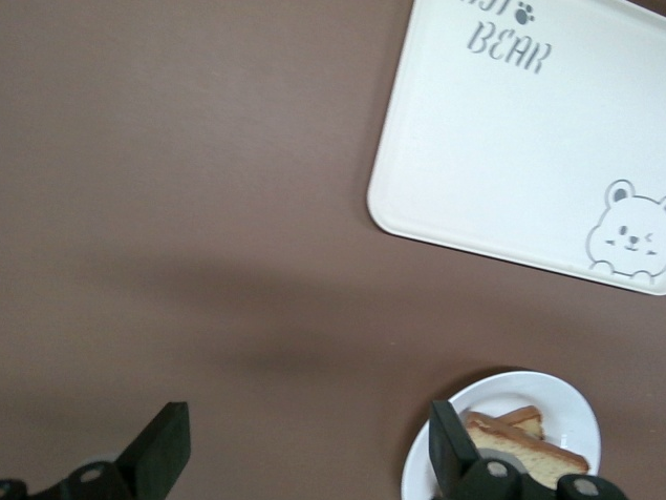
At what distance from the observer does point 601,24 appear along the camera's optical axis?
39.0 cm

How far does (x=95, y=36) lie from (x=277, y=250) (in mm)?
219

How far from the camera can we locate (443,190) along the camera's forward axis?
0.39 m

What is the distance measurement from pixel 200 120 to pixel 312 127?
0.09m

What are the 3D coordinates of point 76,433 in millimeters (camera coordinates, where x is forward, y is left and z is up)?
(352, 225, -161)

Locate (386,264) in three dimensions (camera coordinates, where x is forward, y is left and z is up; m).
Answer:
(0.386, -0.051, -0.014)

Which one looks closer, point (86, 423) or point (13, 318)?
point (13, 318)

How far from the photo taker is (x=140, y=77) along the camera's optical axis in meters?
0.33

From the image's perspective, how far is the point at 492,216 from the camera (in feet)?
1.30

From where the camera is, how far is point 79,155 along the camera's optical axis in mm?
324

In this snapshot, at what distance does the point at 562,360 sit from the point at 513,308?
0.300 feet

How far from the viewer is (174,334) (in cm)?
35.7

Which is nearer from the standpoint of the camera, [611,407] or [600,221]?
[600,221]

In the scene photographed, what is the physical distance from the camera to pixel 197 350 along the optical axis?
14.29 inches

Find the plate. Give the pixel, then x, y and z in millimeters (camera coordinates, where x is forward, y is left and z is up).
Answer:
[564, 403], at (414, -241, -160)

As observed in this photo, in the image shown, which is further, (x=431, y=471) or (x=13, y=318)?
(x=431, y=471)

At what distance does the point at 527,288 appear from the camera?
16.46 inches

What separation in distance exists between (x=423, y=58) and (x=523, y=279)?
0.24 m
